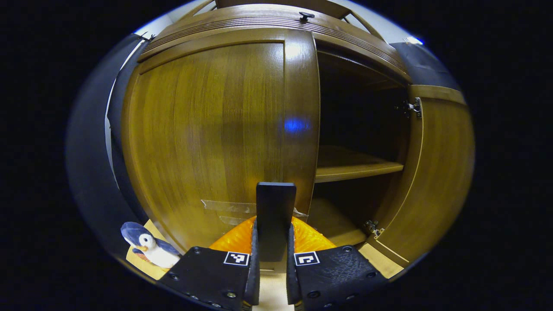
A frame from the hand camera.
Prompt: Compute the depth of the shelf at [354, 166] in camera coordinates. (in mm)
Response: 218 mm.

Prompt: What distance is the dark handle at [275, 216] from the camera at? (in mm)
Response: 105 mm.

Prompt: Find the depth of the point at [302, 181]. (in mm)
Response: 144 mm.

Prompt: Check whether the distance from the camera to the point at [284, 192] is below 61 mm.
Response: No.

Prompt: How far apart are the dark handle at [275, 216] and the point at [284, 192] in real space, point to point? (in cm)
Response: 2.7 cm.

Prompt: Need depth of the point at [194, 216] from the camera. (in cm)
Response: 15.2 cm.

